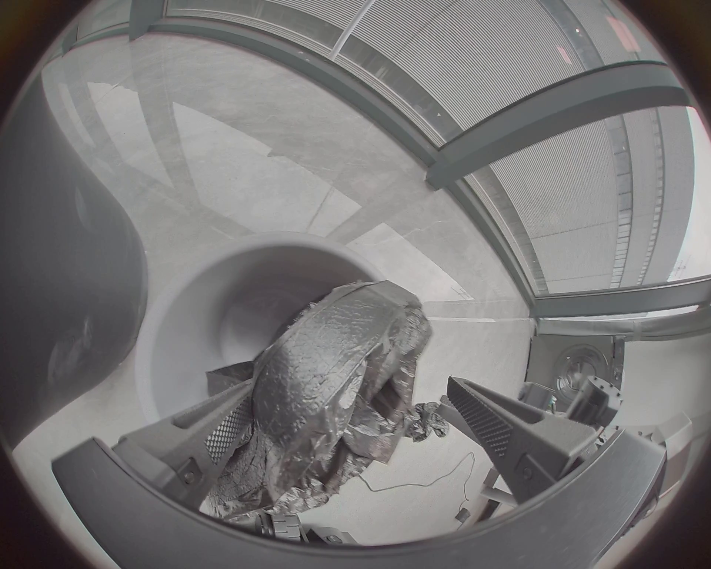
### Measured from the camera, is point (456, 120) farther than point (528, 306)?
no

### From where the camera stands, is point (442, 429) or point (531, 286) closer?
point (442, 429)

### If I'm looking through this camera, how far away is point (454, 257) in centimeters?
66.2 cm

